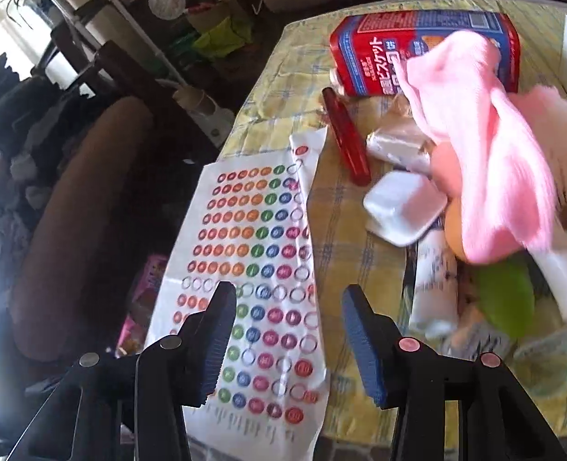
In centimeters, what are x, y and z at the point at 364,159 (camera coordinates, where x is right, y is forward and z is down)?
(6.0, 20.1, -5.2)

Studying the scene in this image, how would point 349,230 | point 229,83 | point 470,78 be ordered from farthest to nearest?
point 229,83 > point 349,230 > point 470,78

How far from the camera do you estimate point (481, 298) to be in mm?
115

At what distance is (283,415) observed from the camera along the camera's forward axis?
151mm

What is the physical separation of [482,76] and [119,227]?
2.334ft

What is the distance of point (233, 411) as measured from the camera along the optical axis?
164 mm

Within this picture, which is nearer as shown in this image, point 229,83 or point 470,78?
point 470,78

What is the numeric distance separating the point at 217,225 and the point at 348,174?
0.121 meters

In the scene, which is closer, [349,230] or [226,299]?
[226,299]

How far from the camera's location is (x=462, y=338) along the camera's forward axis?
11.3cm

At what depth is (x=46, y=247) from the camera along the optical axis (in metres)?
0.464

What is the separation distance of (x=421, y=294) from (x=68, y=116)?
0.863m

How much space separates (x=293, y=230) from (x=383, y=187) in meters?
0.074

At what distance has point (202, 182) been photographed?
29.0cm

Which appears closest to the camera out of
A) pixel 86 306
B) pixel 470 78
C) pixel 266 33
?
pixel 470 78

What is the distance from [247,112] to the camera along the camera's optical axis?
1.027ft

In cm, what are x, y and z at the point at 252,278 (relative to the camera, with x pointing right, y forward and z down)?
(-2.3, 20.7, 3.5)

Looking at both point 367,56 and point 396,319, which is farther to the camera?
point 367,56

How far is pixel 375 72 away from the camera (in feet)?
0.671

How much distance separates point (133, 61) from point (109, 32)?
2.886 feet

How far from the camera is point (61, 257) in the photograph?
1.554ft

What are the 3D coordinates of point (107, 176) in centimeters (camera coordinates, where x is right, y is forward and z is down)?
(-41.7, 57.3, -12.3)

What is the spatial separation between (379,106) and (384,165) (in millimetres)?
69
